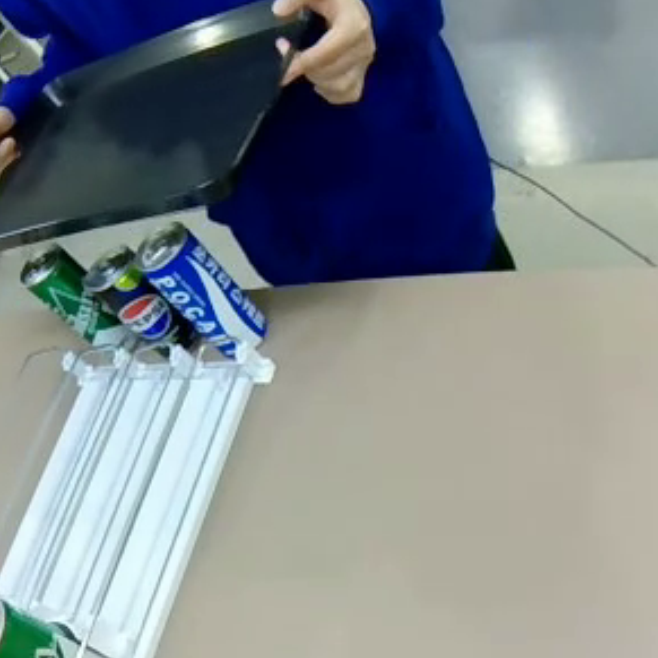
1. When the blue can at <179, 267> is spotted after the green can at <53, 274> during a straight side-to-side glance across the photo, toward which side, left or right, is the glance moving?
right
2. Which way would a fan aimed from the green can at <53, 274> at the blue can at <179, 267> push the air, left or right as seen by the camera?
right
3. If an object sitting exactly at the photo's centre swapped places with the rack at <105, 512>, which way would that object move, right or left?
left
